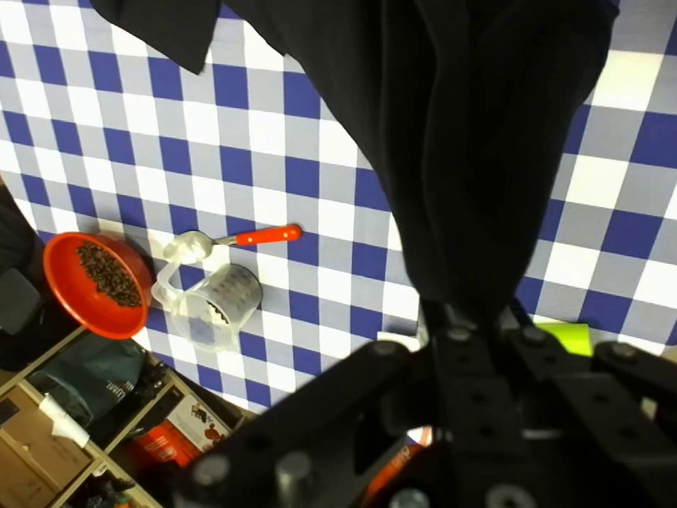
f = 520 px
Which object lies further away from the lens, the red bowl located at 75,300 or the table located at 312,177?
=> the red bowl
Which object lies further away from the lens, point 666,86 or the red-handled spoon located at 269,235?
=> the red-handled spoon located at 269,235
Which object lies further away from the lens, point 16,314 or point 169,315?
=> point 16,314
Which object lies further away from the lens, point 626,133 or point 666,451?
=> point 626,133
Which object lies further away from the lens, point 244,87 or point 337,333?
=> point 337,333
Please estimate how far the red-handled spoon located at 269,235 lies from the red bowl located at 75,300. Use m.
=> around 0.345 m
